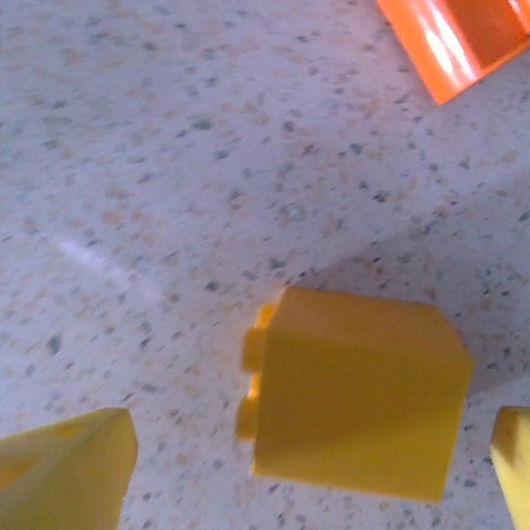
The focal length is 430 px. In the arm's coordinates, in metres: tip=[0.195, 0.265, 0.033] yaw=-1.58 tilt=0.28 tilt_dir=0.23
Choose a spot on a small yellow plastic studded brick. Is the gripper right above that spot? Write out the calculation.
Small yellow plastic studded brick: pixel (354, 392)
Spot straight below the gripper: (312, 429)
Gap right in the image ≈ 0.008 m
Gap up in the image ≈ 0.014 m
Image right, in the arm's axes = (cos(yaw), sin(yaw)) = (cos(-1.58), sin(-1.58)) = (-0.009, -1.000)
Image up, in the arm's axes = (-sin(yaw), cos(yaw)) = (1.000, -0.009)
Move = gap right × image right + gap up × image up = 0.008 × (-0.009, -1.000) + 0.014 × (1.000, -0.009) = (0.014, -0.008) m
Target = tip + move = (0.195, 0.265) + (0.014, -0.008) = (0.209, 0.257) m
Distance to move = √(0.014² + (-0.008)²) = 0.016 m
Lined up (within 0.02 m)? 0.016 < 0.02, so yes
